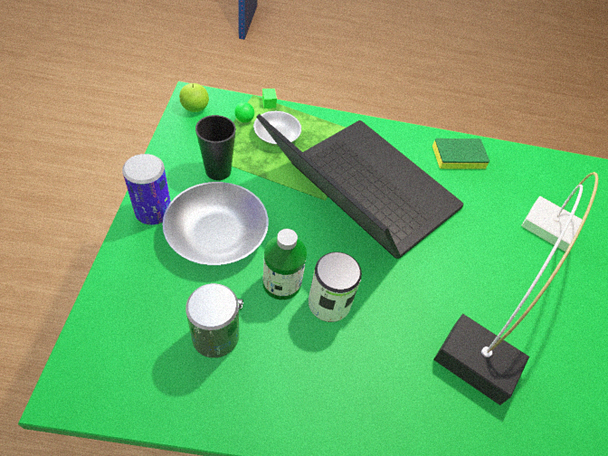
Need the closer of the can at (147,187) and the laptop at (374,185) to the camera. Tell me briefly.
The can, it seems.
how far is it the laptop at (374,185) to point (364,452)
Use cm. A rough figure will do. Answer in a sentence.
The distance is about 51 cm.
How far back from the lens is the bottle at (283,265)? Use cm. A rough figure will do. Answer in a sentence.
The bottle at (283,265) sits about 79 cm away.
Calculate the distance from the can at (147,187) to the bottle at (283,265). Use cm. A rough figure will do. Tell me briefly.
27 cm or so.
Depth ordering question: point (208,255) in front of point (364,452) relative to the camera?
no
